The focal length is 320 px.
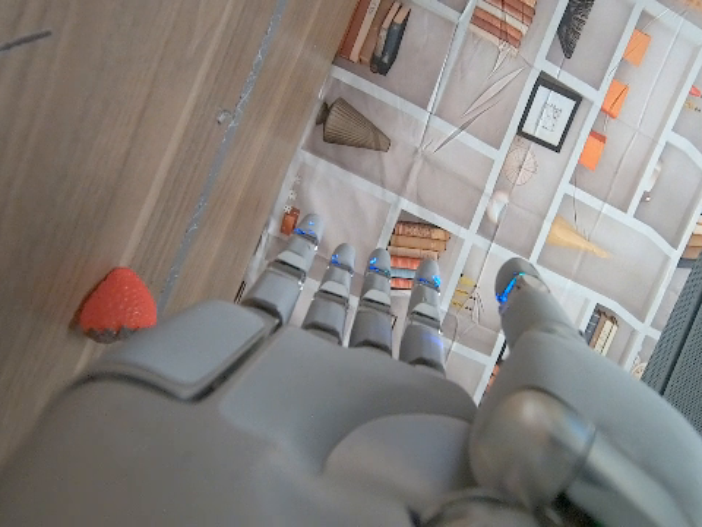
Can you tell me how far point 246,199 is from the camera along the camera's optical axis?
45.5 centimetres

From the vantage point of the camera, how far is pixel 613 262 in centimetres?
61.6

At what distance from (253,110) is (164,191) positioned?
14.4 centimetres

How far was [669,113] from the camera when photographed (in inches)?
22.97

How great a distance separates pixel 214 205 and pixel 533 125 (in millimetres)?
570

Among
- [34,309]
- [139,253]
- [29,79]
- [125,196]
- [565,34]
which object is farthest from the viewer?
[565,34]

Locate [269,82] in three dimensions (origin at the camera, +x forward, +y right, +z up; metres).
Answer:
(0.377, -0.086, 0.183)

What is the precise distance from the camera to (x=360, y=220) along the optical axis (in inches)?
23.91

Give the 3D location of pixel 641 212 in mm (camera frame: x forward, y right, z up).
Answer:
(605, 600, 97)

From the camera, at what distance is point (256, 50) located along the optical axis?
323 millimetres

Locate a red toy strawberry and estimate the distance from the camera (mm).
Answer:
(114, 305), 237 mm

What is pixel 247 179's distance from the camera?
0.432 m

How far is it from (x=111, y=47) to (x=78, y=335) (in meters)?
0.174

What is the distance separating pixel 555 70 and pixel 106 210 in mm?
712

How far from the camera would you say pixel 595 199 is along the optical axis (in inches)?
23.70

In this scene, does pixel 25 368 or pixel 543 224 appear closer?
pixel 25 368

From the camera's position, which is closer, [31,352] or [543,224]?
[31,352]

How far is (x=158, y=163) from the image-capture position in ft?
0.835
